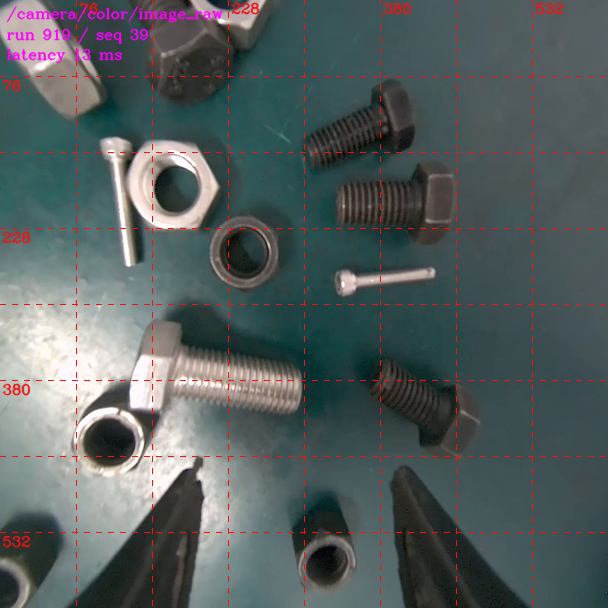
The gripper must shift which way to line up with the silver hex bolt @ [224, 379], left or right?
left
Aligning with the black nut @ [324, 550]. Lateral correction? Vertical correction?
right 13 mm, down 46 mm
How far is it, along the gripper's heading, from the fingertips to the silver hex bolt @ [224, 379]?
19 mm
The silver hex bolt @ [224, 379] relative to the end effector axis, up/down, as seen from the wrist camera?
up 20 mm
